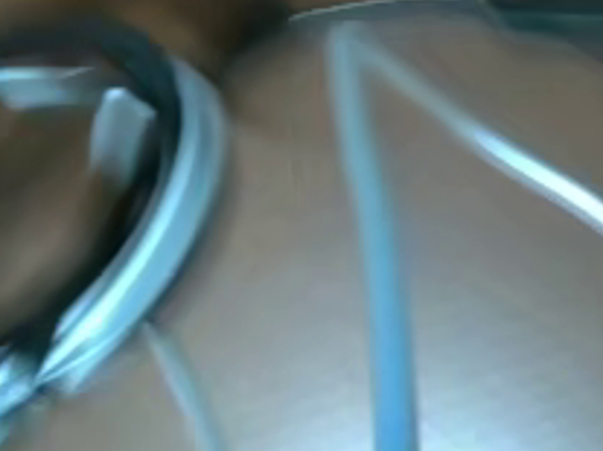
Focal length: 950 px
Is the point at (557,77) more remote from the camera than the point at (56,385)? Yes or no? no
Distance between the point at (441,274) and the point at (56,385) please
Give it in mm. 105 mm
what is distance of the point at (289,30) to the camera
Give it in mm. 228 mm
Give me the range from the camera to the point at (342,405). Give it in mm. 237 mm
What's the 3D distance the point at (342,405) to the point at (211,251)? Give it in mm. 51 mm
